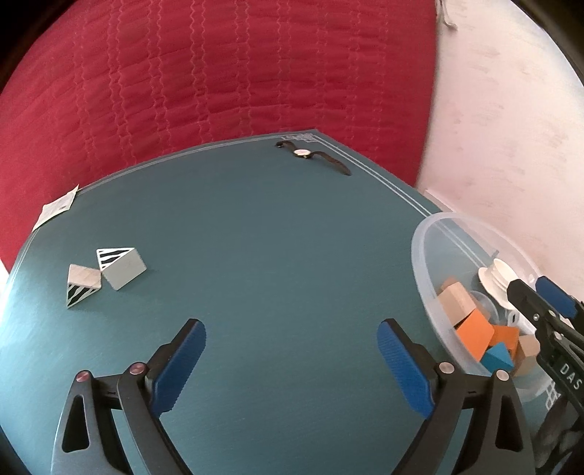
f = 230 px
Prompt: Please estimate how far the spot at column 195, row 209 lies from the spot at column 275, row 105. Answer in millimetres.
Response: About 379 millimetres.

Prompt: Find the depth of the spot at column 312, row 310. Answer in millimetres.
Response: About 168 millimetres.

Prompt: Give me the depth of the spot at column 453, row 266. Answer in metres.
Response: About 0.204 metres.

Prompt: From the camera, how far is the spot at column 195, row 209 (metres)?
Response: About 0.262 metres.

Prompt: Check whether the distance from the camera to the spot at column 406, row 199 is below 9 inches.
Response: No.

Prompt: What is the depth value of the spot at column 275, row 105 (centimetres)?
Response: About 46.1 centimetres.

